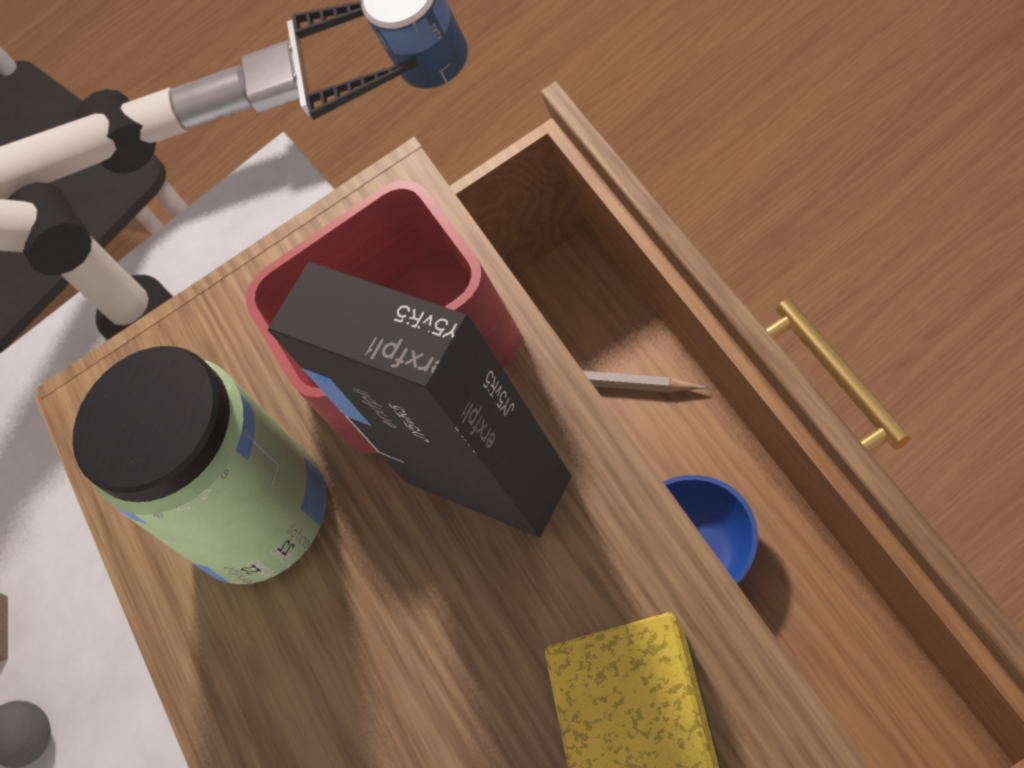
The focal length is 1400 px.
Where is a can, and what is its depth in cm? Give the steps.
Location: (419, 38)
Opposite edges: (387, 51), (452, 13)
Size in the image = sqrt((452 - 387)**2 + (51 - 13)**2) = 75 px
Real size ~ 7.1 cm
Distance from the camera = focal length * real size / size in the image = 1400 * 7.1 / 75 = 132.5 cm
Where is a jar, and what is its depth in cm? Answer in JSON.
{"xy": [199, 465], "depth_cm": 63.3}
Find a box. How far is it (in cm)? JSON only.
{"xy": [423, 395], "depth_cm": 56.6}
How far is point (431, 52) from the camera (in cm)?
133.7
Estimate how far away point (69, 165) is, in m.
1.326
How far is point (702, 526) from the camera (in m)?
0.820
